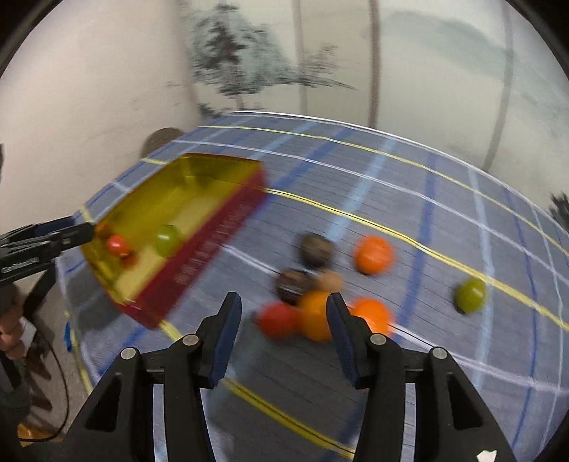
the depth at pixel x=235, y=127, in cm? 53.2
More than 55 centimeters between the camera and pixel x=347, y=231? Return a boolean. False
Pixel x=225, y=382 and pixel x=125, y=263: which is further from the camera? pixel x=125, y=263
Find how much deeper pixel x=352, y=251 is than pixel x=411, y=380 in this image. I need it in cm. 16.1
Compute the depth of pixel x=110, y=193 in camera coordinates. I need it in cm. 38.2
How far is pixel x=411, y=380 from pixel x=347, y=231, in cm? 19.3
